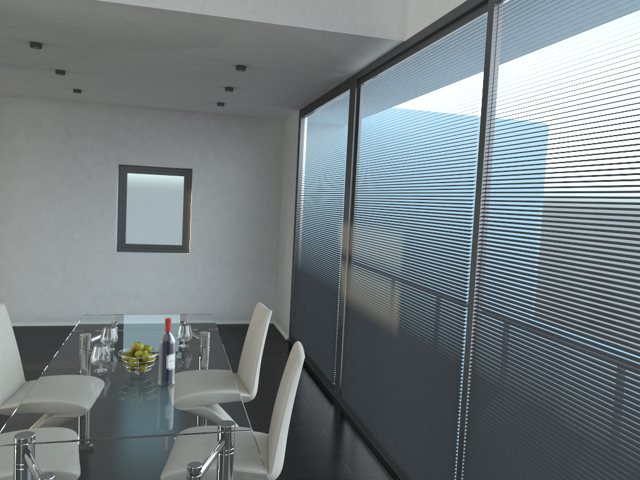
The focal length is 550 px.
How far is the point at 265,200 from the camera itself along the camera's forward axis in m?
7.29

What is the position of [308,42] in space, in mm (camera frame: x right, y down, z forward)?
(-76, -1300, 3643)

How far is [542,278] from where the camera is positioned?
2146 millimetres

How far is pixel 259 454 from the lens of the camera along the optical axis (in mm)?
2004

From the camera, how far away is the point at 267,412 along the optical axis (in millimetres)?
4332

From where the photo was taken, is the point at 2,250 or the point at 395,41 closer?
the point at 395,41

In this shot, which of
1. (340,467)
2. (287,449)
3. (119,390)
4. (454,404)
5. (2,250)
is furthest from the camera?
(2,250)

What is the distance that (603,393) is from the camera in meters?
1.83

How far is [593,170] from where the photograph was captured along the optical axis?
190cm

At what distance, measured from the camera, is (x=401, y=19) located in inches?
138

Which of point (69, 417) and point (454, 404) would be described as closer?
point (69, 417)

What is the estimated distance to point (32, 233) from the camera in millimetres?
6601

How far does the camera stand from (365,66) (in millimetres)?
4215

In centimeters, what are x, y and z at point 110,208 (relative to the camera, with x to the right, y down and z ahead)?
(-257, -39, 680)

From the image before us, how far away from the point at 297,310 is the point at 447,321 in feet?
11.4

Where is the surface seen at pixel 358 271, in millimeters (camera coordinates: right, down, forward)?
(300, 246, 4327)

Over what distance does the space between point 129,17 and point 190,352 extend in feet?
6.65

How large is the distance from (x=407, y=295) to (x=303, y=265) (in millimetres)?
2669

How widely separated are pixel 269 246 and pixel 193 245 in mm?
979

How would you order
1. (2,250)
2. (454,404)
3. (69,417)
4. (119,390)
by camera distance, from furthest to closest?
1. (2,250)
2. (454,404)
3. (119,390)
4. (69,417)

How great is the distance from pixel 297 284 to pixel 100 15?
3.60 m

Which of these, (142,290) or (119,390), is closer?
(119,390)

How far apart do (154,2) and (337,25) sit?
3.53 ft
